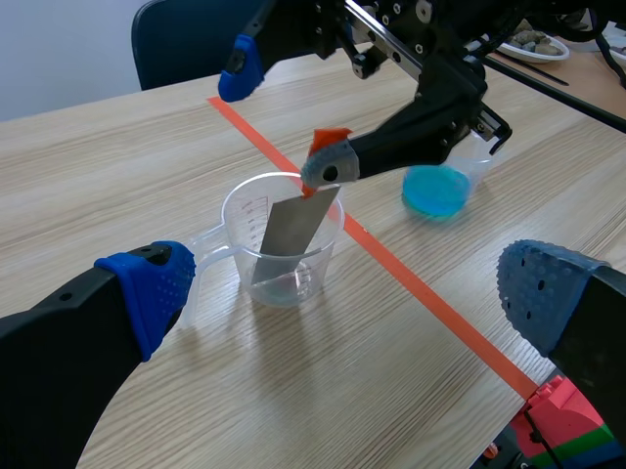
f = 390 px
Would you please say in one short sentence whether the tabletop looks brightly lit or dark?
The tabletop looks brightly lit.

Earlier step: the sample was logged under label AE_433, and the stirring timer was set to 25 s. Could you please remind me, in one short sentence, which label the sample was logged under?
The sample was logged under label AE_433.

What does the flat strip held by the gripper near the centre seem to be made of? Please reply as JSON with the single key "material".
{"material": "metal"}

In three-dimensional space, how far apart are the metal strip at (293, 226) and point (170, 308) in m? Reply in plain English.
I get 0.166 m.

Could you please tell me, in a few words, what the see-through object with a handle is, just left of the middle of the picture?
A clear measuring cup

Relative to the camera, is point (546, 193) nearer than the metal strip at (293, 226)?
Nope.

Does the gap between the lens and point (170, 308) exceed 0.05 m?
Yep.

